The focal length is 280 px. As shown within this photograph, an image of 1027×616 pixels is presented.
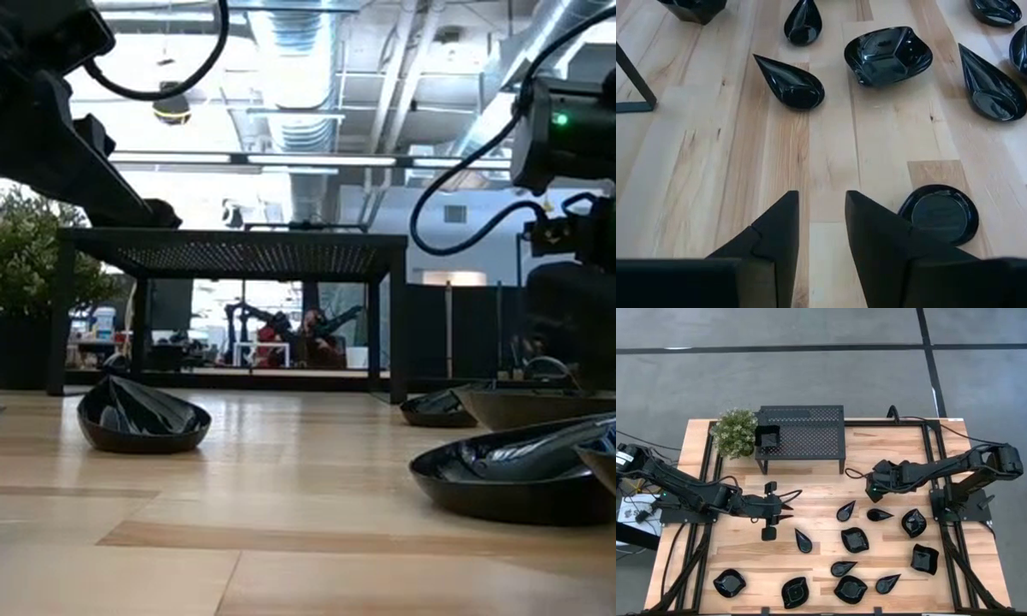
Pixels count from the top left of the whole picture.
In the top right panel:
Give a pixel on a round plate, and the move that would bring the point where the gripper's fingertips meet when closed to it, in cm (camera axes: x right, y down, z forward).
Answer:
[941, 213], offset (8.9, 2.5, 10.7)

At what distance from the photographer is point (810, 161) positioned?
0.257 meters

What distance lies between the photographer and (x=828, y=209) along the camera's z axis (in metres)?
0.230

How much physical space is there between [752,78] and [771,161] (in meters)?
0.122

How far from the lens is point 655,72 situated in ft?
1.112

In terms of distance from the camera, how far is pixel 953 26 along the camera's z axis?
1.202 ft

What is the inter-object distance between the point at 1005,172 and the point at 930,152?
0.061m

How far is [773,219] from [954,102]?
271mm

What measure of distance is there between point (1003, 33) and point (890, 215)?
37.3 centimetres

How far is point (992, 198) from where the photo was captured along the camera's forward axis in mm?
234

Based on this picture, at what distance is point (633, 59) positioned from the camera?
35.6 cm

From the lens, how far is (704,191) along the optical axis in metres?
0.241

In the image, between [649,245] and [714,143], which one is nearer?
[649,245]

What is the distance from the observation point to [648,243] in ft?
0.707

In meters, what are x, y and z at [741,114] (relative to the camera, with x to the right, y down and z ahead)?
(-0.087, -0.043, 0.293)

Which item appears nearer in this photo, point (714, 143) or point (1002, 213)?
point (1002, 213)

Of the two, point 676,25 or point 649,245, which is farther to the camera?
point 676,25

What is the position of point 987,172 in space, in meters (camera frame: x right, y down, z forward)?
(0.140, 0.016, 0.247)
